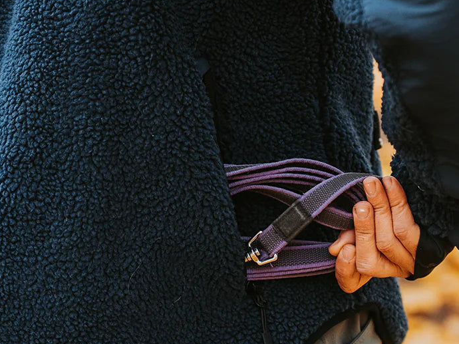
Query: Pixel (101, 227) is how far from the camera?
Result: 935 mm
Query: If I'm looking through this camera, how far away is the purple dog leash?
Result: 958 mm
Query: How far apart, point to point, are pixel (123, 255) and the purple dog leash located at (299, 213)?
Result: 134 mm
Query: Tell me the distance between the camera and pixel (123, 255).
Result: 940 mm
